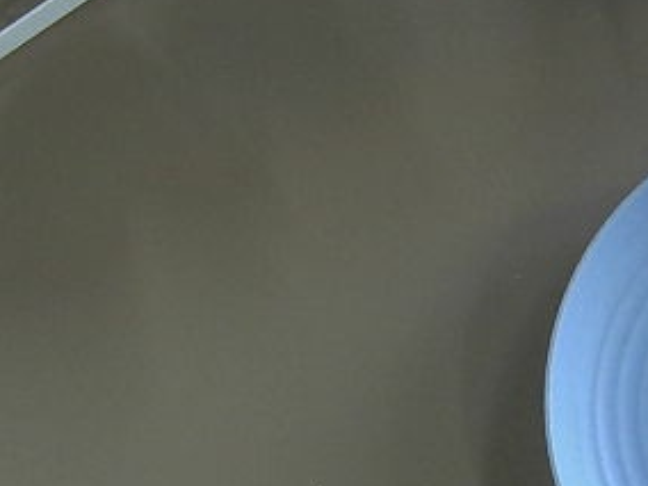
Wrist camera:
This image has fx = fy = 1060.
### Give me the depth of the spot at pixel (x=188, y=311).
approx. 42.4 centimeters

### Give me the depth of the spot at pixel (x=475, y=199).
approx. 42.4 centimeters

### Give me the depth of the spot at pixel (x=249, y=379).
approx. 41.4 centimeters

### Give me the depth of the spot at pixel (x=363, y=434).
approx. 40.5 centimeters

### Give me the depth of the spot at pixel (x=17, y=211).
approx. 44.2 centimeters

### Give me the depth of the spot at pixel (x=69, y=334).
approx. 42.6 centimeters

